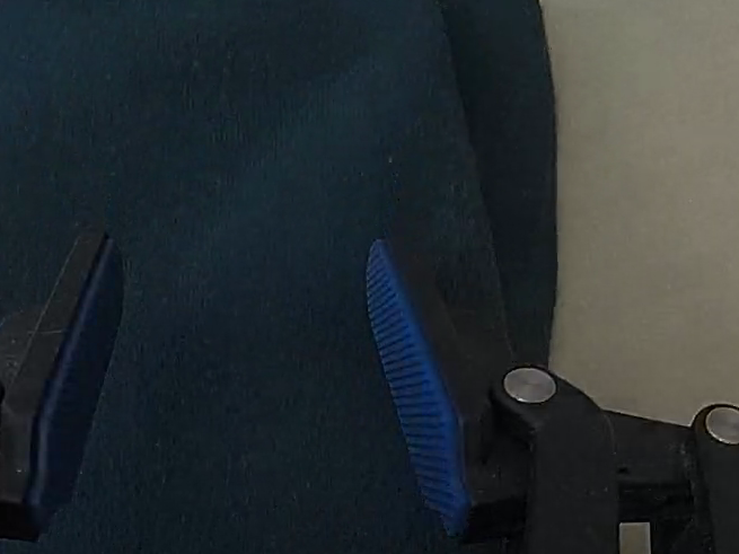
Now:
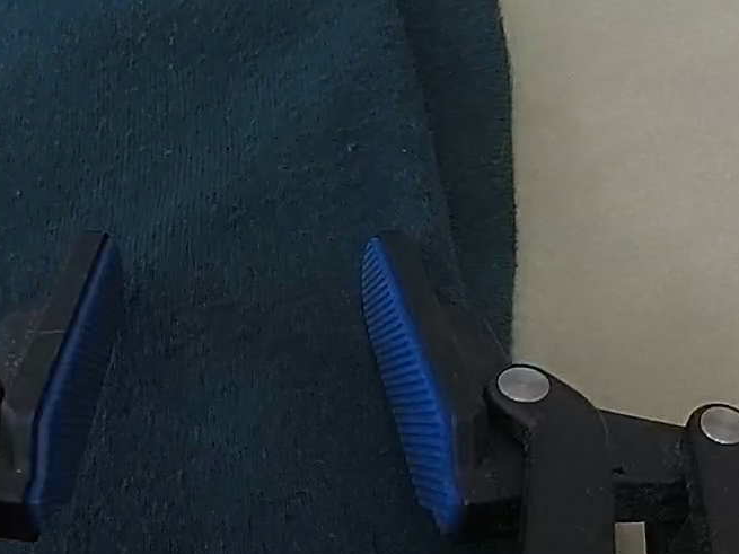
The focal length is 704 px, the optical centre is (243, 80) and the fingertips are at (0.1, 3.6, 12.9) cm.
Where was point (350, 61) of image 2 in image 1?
[397, 86]
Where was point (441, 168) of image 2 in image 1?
[485, 192]
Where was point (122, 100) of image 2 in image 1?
[173, 129]
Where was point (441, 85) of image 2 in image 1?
[488, 114]
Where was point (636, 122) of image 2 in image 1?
[673, 145]
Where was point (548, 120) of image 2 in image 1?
[590, 145]
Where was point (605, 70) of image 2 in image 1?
[645, 95]
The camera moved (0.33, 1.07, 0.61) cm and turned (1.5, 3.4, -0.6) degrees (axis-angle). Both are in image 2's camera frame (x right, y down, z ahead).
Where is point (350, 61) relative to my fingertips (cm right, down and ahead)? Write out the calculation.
Same point in image 1: (397, 86)
Lens distortion: small
Without the rotation = (397, 86) rotated by (-1.5, -3.4, 0.6) degrees = (354, 106)
Parallax in y = 106 - 61 = 45 px
Pixels from centre = 106 - 80 = 26 px
Depth = (focal length · move down - pixels from centre · move ahead) / parallax = (704 · 1.07 - 26 · 0.61) / 45 = (753.28 - 15.86) / 45 = 737.42 / 45 = 16.4 cm
Right of the camera = (x - centre x) · depth / focal length = (350 - 243) · 16.4 / 704 = 2.5 cm
Down from the camera = (y - centre y) · depth / focal length = (61 - 80) · 16.4 / 704 = -0.4 cm
Offset = (right, down, depth) - fingertips = (2.5, -0.4, 16.4) - (0.1, 3.6, 12.9) = (2.4, -4.0, 3.5) cm
Is that point where the fingertips would close? no
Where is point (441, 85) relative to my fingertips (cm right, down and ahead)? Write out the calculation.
Same point in image 1: (488, 114)
Lens distortion: small
Without the rotation = (488, 114) rotated by (-1.5, -3.4, 0.6) degrees = (442, 134)
Parallax in y = 134 - 85 = 49 px
Pixels from centre = 134 - 80 = 54 px
Depth = (focal length · move down - pixels from centre · move ahead) / parallax = (704 · 1.07 - 54 · 0.61) / 49 = (753.28 - 32.94) / 49 = 720.34 / 49 = 14.7 cm
Right of the camera ≈ 4.3 cm
Down from the camera ≈ 0.1 cm
Offset = (right, down, depth) - fingertips = (4.3, 0.1, 14.7) - (0.1, 3.6, 12.9) = (4.2, -3.5, 1.8) cm
Is that point where the fingertips would close? no
